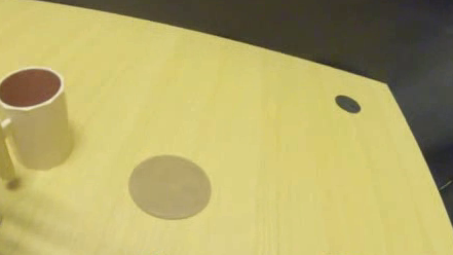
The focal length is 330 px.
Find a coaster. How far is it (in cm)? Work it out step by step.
Pixel: (168, 181)
Edge pixels: (128, 187), (211, 187)
Size in the image = 211 − 128 = 83 px
Actual size ≈ 9.4 cm
Distance from the camera = focal length × actual size / size in the image = 330 × 9.4 / 83 = 37.4 cm
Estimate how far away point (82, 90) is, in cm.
43.9
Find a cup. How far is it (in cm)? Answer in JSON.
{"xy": [27, 128], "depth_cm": 26.9}
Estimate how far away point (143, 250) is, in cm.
28.4
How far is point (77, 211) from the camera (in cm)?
29.2
